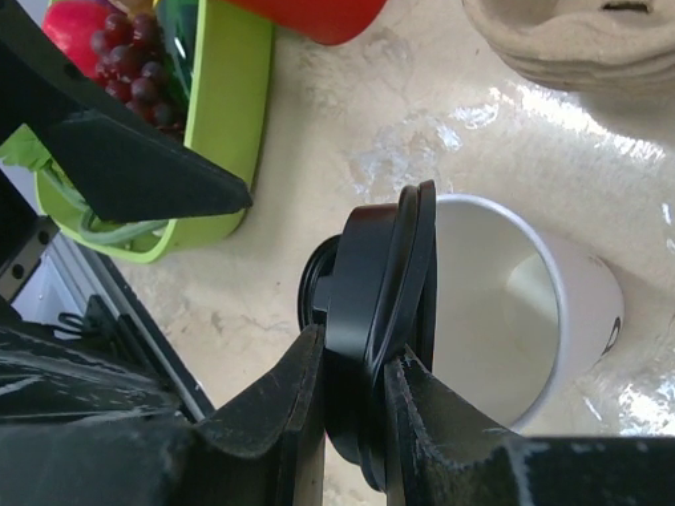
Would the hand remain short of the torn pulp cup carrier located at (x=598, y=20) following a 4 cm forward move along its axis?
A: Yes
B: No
A
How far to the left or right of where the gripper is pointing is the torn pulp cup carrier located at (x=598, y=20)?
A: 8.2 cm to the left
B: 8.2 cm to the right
B
